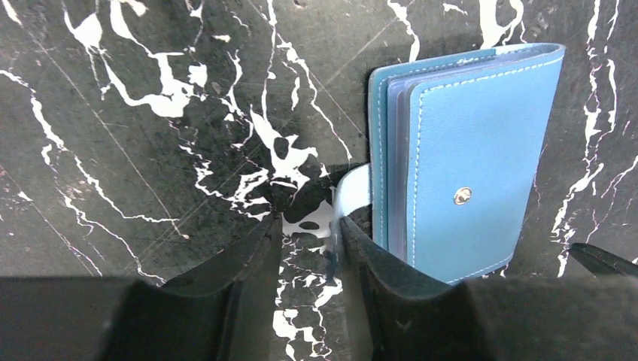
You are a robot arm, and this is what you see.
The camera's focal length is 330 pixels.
Q1. 0.065 m — is pixel (335, 159) closer than that to the camera?
a) Yes
b) No
A1. b

Q2. Give me the depth of pixel (202, 35).
a) 0.325 m
b) 0.561 m
c) 0.109 m
d) 0.188 m
A2. c

Q3. Using depth, how far is pixel (580, 256) from pixel (335, 159)?
a) 0.113 m
b) 0.171 m
c) 0.261 m
A3. a

Q4. Compare the depth of pixel (580, 256) and pixel (415, 125). Which is farther?
a) pixel (580, 256)
b) pixel (415, 125)
A4. a

Q5. Looking at this photo, what's the depth of pixel (276, 256)?
a) 0.123 m
b) 0.060 m
c) 0.177 m
d) 0.086 m
A5. a

Q6. What depth does the camera see pixel (217, 23) at?
a) 0.184 m
b) 0.108 m
A6. b

